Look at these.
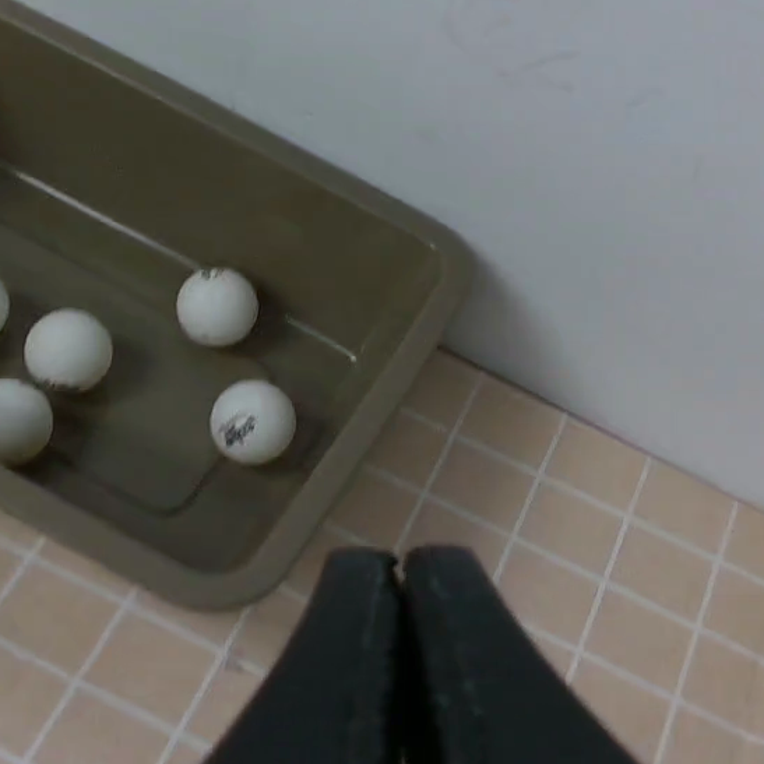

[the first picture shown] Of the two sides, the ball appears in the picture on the left.
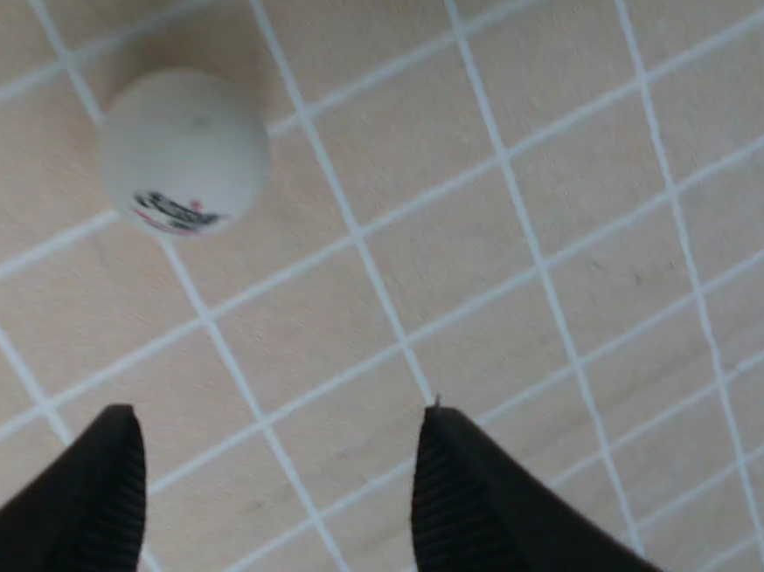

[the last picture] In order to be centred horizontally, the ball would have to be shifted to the right.
